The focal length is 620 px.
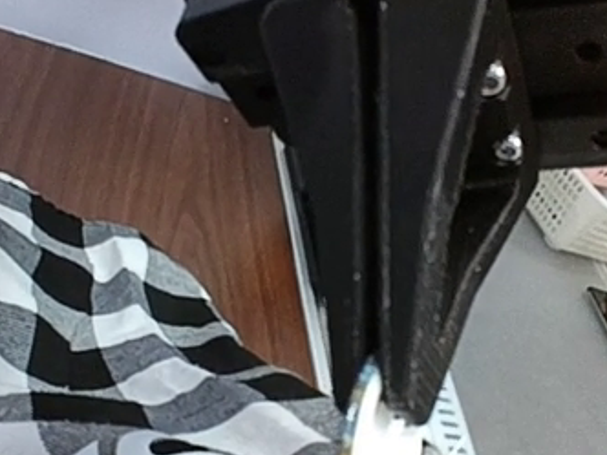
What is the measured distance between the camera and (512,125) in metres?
0.123

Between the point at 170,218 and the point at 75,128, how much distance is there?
0.379 feet

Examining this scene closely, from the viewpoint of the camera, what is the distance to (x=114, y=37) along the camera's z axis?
586 mm

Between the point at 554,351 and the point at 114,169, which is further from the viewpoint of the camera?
the point at 554,351

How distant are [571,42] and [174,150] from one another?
44.0cm

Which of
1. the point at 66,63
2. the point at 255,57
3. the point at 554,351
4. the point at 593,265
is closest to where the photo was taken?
the point at 255,57

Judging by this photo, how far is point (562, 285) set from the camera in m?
0.703

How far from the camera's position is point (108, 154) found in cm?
47.9

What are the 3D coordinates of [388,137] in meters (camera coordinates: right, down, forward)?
(0.014, -0.015, 0.101)

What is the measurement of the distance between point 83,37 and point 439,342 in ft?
1.903

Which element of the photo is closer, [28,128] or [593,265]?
[28,128]

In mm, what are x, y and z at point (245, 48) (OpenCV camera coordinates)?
(-13, -40, 134)

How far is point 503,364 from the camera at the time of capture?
20.78 inches

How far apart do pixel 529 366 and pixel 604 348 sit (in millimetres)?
173

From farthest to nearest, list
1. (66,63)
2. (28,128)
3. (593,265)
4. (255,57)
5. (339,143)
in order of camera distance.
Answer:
(593,265), (66,63), (28,128), (255,57), (339,143)

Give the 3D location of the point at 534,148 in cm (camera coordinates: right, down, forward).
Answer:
(5.5, -1.9, 14.0)

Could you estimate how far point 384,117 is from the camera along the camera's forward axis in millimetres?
103

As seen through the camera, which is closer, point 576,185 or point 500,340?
point 500,340

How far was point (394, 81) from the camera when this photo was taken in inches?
4.06

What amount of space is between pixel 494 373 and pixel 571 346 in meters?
0.155

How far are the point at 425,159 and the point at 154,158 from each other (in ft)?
1.426

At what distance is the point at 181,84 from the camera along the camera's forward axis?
0.625 meters

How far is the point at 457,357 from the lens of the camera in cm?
50.4
